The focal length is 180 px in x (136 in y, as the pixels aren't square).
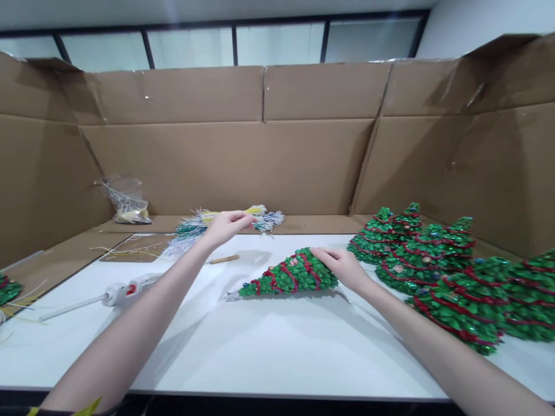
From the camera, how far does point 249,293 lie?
0.318 metres

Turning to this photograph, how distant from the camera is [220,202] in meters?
0.684

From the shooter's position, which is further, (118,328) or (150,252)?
(150,252)

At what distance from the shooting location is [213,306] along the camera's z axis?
30.4cm

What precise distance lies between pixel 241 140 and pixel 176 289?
1.898ft

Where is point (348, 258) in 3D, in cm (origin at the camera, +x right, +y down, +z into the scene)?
(11.5, 11.2, 32.5)

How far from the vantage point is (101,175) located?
1.900ft

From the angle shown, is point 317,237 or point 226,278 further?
point 317,237

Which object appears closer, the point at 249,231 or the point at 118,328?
the point at 118,328

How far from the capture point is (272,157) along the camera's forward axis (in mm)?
628

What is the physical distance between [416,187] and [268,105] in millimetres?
631

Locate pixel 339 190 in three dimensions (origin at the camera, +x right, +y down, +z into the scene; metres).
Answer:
(0.223, -0.087, 0.714)

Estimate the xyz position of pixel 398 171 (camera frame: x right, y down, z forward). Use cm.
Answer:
(40.9, -16.8, 69.8)

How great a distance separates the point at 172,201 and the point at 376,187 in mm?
772

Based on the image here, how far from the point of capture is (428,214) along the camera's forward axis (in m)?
0.787

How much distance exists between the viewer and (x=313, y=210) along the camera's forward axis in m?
0.750

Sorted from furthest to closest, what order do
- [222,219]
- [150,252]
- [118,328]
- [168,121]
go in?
[168,121] → [150,252] → [222,219] → [118,328]

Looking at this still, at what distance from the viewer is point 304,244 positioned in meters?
0.541

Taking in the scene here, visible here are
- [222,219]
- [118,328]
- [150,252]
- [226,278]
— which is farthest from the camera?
[150,252]

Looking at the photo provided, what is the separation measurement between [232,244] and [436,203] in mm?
767

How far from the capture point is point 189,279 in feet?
0.827

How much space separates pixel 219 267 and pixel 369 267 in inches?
13.53

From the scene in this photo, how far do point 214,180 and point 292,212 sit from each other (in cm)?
34.6
